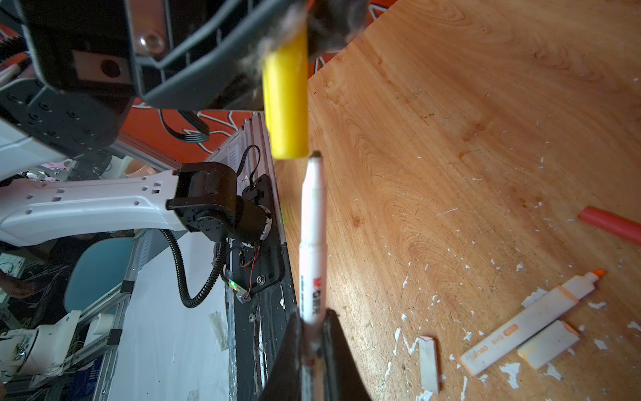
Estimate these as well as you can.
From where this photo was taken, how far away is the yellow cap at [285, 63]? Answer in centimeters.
~5.5 centimeters
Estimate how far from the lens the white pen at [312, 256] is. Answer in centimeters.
~7.9 centimeters
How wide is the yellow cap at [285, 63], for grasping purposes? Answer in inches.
~0.5 inches
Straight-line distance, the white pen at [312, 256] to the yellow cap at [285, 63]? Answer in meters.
~0.056 meters
